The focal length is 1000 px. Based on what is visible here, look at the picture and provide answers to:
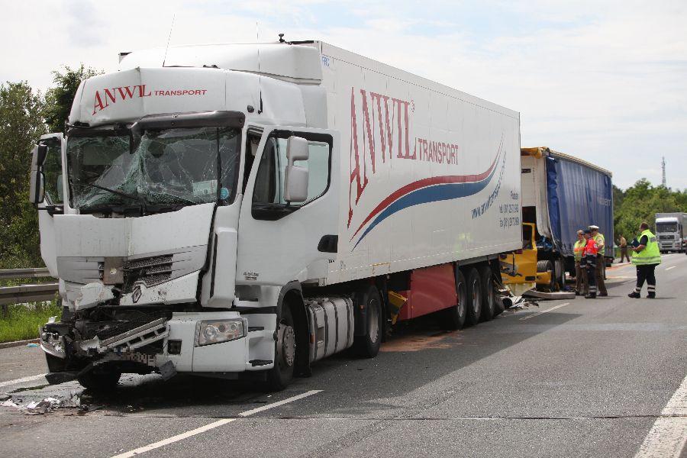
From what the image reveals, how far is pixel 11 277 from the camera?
62.2ft

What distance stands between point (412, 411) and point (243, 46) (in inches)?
180

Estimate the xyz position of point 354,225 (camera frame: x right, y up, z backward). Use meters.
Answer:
(0.14, 0.04, -12.42)

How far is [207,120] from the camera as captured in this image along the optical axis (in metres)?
9.68

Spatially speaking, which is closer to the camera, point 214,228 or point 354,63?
point 214,228

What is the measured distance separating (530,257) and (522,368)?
1284 cm

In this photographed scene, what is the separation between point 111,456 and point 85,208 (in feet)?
11.1

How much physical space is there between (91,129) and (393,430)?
4437 mm

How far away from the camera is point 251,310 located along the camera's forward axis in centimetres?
997

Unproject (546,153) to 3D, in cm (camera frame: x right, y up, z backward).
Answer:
(535, 198, -2628)

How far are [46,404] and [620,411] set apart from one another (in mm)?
5314

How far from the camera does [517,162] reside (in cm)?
2150

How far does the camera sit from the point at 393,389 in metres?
10.4

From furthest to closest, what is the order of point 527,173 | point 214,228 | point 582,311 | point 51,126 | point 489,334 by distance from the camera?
point 51,126 > point 527,173 > point 582,311 > point 489,334 > point 214,228

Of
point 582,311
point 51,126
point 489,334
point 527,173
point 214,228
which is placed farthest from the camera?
point 51,126

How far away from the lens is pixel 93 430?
821 centimetres

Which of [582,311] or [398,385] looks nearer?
[398,385]

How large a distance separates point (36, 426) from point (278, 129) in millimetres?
3660

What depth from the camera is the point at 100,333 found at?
948cm

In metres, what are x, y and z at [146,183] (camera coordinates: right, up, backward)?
(-1.91, 0.44, -9.64)

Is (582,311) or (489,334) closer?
(489,334)

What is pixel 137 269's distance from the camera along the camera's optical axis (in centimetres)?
948

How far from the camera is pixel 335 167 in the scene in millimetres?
10891
